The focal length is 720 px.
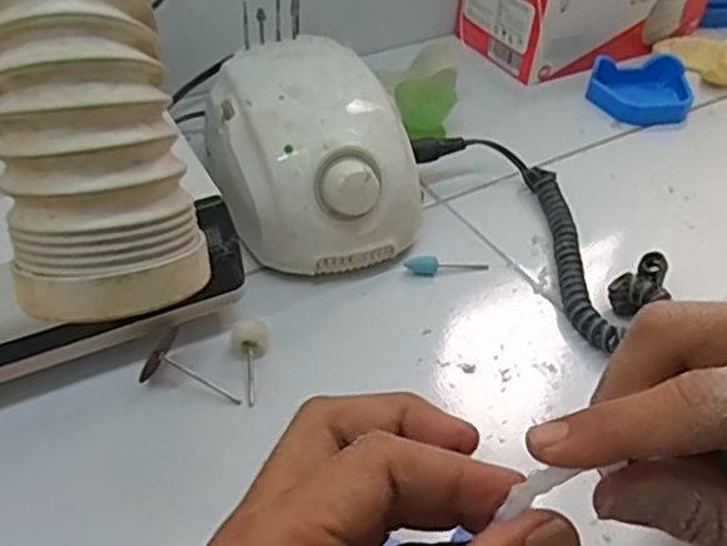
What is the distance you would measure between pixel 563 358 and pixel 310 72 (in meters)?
0.211

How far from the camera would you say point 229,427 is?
1.085ft

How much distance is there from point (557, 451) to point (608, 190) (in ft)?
1.062

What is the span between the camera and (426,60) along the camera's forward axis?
551mm

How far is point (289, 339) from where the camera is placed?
369mm

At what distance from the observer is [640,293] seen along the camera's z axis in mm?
380

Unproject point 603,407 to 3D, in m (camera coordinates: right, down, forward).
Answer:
(0.070, 0.039, 0.208)

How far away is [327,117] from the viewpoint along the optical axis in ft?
1.271

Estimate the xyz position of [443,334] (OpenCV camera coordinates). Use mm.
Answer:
(43, 33, 380)

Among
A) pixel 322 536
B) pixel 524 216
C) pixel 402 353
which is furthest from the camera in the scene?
pixel 524 216

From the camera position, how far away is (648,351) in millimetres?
217

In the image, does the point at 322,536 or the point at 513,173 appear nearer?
the point at 322,536

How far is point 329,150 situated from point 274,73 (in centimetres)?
6.6

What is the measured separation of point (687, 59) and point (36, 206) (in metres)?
0.592

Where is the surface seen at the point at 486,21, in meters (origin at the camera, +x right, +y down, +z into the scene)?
(0.102, -0.209, 0.596)

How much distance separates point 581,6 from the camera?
0.552 metres

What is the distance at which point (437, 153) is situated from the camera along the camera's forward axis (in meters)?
0.460

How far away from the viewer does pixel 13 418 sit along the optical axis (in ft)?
1.095

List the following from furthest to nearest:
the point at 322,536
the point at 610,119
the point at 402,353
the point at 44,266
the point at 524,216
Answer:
the point at 610,119, the point at 524,216, the point at 402,353, the point at 44,266, the point at 322,536

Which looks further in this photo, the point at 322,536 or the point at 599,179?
the point at 599,179

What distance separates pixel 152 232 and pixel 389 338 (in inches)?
7.05

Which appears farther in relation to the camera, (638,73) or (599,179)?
(638,73)

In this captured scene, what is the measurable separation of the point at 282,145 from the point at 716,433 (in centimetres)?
25.6
